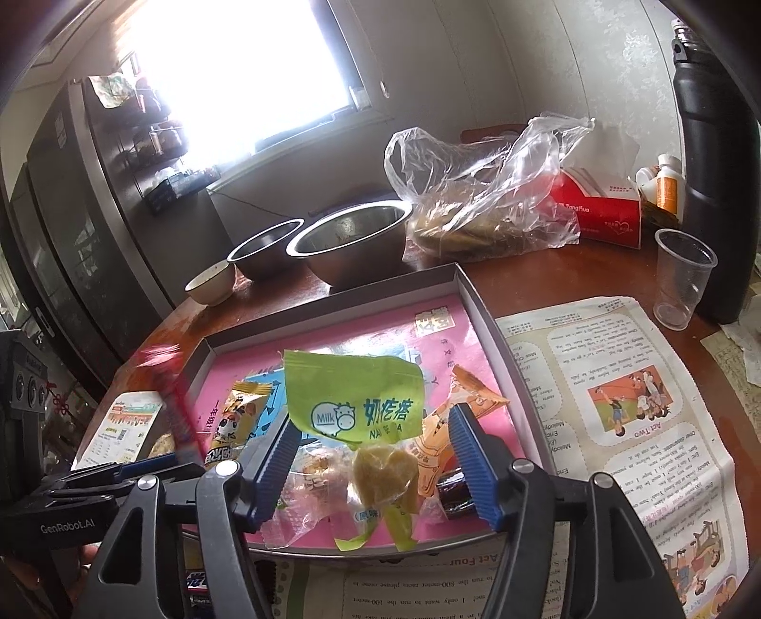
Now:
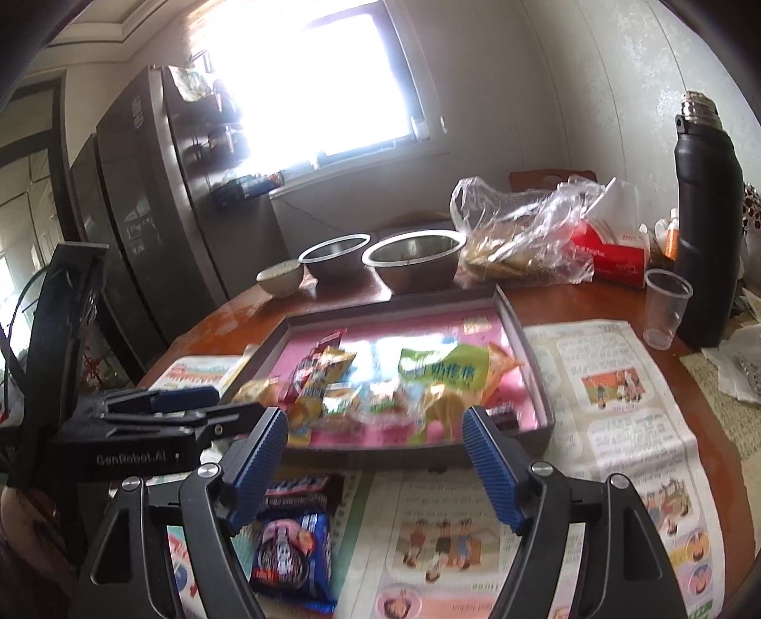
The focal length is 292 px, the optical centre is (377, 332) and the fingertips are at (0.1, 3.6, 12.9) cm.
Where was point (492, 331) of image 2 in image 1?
[456, 330]
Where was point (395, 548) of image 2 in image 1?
out of view
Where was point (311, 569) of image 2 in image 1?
out of view
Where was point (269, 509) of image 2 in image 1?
[197, 605]
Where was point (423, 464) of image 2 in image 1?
[369, 558]
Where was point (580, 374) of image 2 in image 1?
[586, 383]
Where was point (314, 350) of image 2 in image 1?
[233, 382]
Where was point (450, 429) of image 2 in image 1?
[402, 500]
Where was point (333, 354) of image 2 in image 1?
[245, 392]
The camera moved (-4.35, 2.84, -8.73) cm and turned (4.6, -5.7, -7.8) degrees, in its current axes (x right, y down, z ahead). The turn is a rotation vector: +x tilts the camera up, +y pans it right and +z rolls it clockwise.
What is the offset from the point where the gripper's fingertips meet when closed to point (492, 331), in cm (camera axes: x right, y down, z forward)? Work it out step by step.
In image 1: (456, 330)
Lens distortion: small
Without the rotation = (456, 330) rotated by (-4.6, 5.7, 7.8) degrees = (486, 367)
Parallax in y = 367 - 331 = 36 px
Pixels from centre = 367 - 332 = 35 px
Depth = (focal length × move down - pixels from centre × move ahead) / parallax = (292 × 2.84 - 35 × (-8.73)) / 36 = (829.28 - (-305.55)) / 36 = 1134.83 / 36 = 31.5 cm
Right of the camera ≈ 13.1 cm
Down from the camera ≈ -0.2 cm
Offset = (right, down, depth) - fingertips = (13.1, -0.2, 31.5) - (0.1, 3.6, 12.9) = (13.0, -3.8, 18.6) cm
Between the fingers? no
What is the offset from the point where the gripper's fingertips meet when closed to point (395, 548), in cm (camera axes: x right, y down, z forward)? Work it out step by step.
In image 1: out of view, so can't triangulate
Estimated depth ≈ 15.3 cm
Right of the camera ≈ 1.2 cm
Down from the camera ≈ 14.0 cm
Offset = (right, down, depth) - fingertips = (1.2, 14.0, 15.3) - (0.1, 3.6, 12.9) = (1.1, 10.4, 2.4) cm
Between the fingers? no
